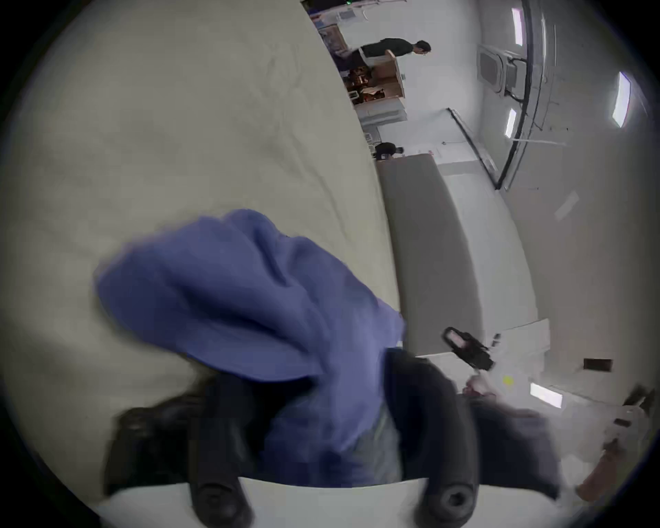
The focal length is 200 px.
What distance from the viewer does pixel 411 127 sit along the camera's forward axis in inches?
240.71

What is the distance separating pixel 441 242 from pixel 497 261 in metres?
6.65

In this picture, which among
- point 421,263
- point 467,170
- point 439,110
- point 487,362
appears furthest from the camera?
point 467,170

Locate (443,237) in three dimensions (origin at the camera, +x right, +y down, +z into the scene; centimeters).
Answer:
(69.4, -16.4, 106.4)

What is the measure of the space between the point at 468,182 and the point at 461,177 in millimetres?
353

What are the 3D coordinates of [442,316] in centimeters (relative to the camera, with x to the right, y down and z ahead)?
(61.3, 28.6, 93.5)

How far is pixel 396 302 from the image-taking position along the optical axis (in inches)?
39.31

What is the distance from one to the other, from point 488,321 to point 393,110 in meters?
7.48

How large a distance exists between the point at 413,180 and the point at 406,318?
3.219ft

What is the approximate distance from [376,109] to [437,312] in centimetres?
686.1

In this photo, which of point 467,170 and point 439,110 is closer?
point 439,110

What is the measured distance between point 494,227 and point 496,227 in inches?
3.67

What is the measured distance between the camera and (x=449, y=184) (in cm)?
680.4

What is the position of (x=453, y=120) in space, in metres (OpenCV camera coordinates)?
(4.909, -5.751, 5.401)

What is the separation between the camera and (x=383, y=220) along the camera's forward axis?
1.08 meters

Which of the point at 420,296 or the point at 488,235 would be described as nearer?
the point at 420,296

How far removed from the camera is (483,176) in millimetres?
6195

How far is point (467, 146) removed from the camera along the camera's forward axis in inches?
239.22

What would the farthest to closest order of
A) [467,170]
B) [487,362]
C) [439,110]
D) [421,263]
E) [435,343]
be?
[467,170]
[439,110]
[421,263]
[435,343]
[487,362]

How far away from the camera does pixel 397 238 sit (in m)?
1.19

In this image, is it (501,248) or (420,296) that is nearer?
(420,296)

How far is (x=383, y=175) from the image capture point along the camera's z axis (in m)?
1.40

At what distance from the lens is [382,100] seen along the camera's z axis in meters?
5.05
